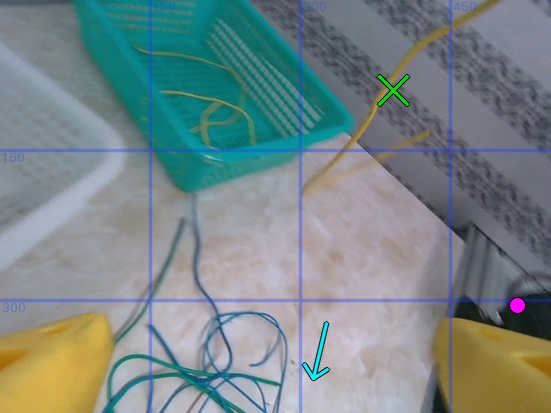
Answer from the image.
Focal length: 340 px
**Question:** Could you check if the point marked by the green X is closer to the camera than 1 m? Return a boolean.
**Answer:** True

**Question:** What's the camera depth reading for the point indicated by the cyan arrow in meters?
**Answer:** 0.33

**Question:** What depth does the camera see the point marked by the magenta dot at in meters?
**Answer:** 0.37

